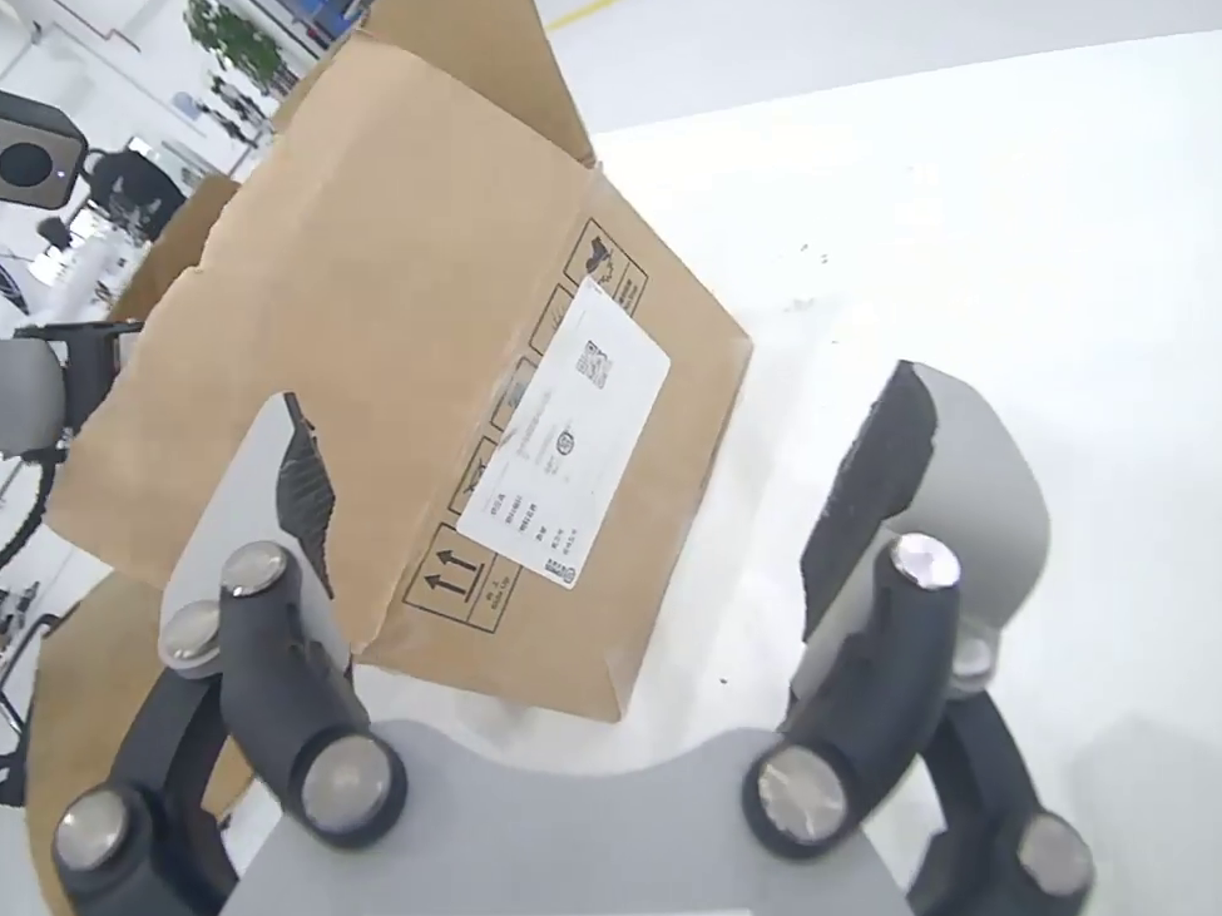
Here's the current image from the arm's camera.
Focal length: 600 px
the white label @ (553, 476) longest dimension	4.9 inches.
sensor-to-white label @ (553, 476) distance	10.6 inches.
